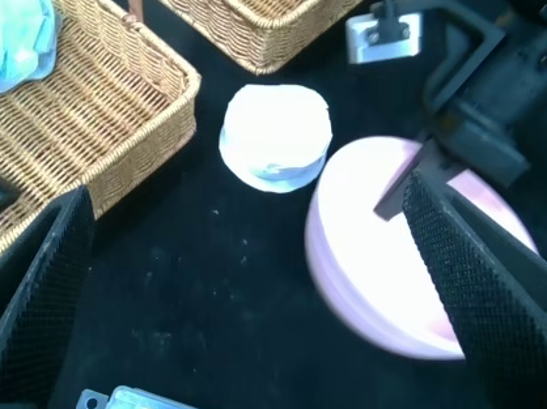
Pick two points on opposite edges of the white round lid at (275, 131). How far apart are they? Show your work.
True size ≈ 10.0 cm
Edges: (275, 85), (275, 192)
Size in the image = 192 - 85 = 107 px
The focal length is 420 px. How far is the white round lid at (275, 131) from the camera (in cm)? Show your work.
Depth = focal length · true size / size in the image = 420 · 10.0 / 107 = 39.3 cm
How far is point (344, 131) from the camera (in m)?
0.417
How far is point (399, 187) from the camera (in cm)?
29.9
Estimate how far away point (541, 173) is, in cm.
41.6
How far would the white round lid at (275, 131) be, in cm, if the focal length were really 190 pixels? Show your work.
Depth = focal length · true size / size in the image = 190 · 10.0 / 107 = 17.8 cm
